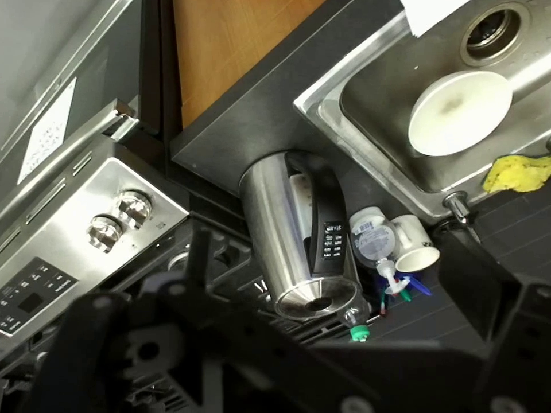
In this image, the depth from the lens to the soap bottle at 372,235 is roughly 76.8 centimeters.
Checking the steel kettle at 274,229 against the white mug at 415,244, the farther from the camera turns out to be the white mug.
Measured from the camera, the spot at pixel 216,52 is 70.0 centimeters away.
